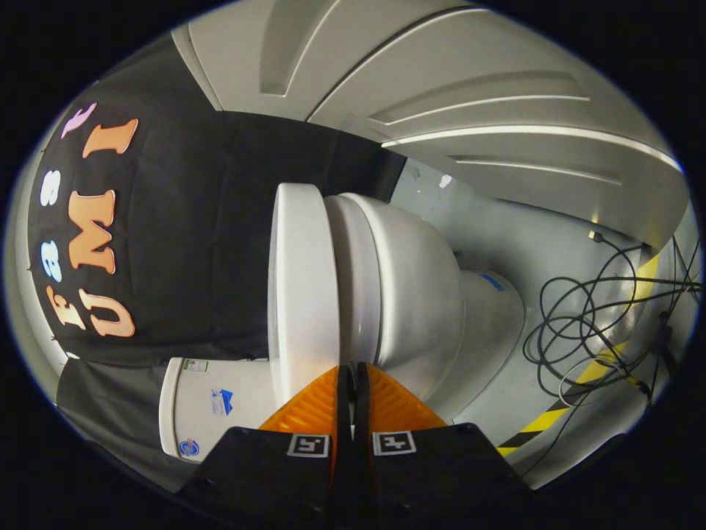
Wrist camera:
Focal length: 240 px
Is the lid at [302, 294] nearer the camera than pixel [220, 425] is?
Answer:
yes
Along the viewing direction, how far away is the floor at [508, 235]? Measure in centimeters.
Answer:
around 51.6 cm
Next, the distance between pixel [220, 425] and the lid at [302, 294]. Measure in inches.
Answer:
around 19.3 in
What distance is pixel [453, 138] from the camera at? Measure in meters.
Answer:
around 0.233 m
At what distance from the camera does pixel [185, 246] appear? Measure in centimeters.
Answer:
around 93.6 cm
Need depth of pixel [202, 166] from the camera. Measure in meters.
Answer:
around 0.794 m
